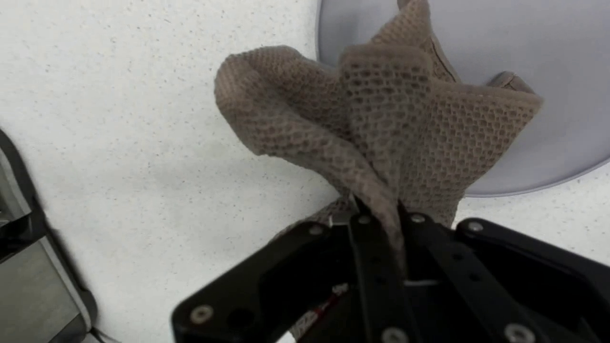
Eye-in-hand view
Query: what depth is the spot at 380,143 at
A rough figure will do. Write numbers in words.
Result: Fourteen centimetres.
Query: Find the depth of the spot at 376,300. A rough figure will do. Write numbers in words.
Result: Eight centimetres.
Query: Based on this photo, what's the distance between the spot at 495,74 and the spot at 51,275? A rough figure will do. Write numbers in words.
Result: Fifty-six centimetres.
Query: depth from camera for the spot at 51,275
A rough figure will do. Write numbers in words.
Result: Forty-six centimetres.
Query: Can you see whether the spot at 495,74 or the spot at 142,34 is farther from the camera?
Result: The spot at 142,34.
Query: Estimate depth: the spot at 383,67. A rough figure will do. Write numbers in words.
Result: Fifteen centimetres.
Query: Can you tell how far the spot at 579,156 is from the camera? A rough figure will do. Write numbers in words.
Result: Twenty-eight centimetres.
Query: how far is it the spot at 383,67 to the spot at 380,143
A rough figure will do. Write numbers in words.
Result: Three centimetres.
